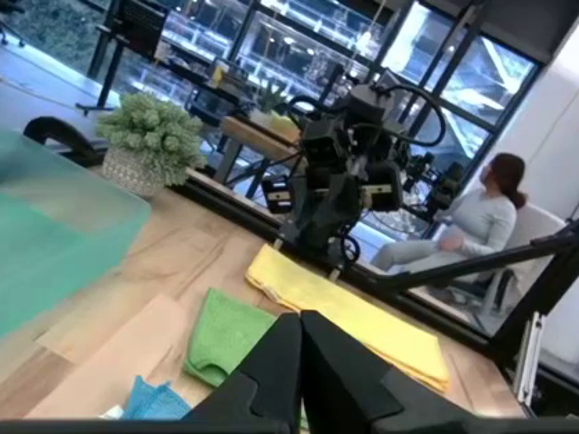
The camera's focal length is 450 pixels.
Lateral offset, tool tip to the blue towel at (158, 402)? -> Left: 2.9 inches
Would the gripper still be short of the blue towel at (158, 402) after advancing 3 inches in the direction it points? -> Yes
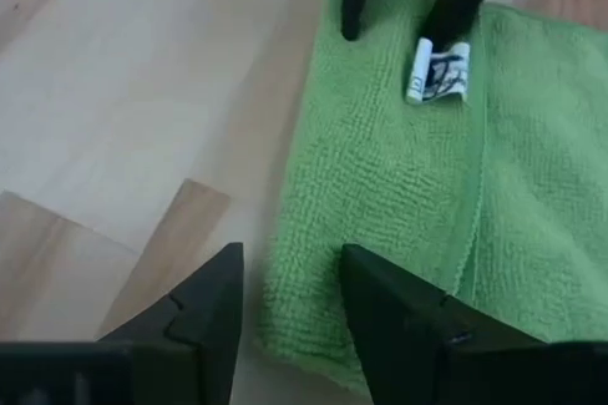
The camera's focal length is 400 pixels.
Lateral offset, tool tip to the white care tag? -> Right: 2.2 inches
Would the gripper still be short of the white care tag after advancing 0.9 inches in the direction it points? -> Yes
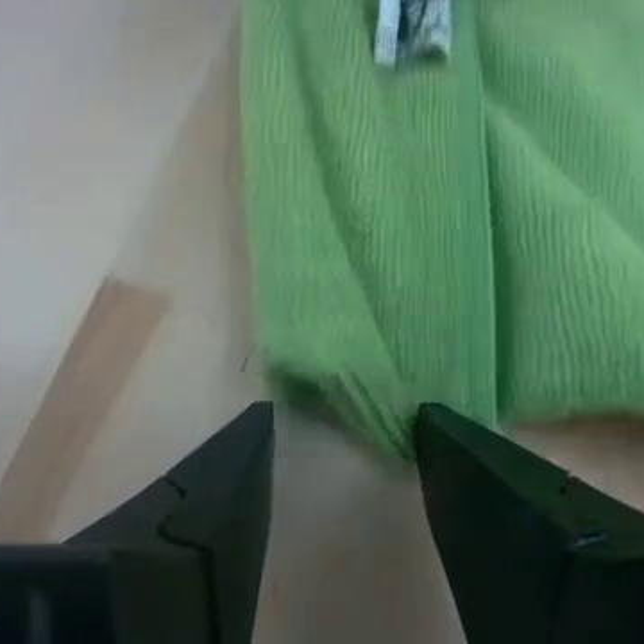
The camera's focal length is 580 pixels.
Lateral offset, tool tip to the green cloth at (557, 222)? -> Right: 1.8 inches
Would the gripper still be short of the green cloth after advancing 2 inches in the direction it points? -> No
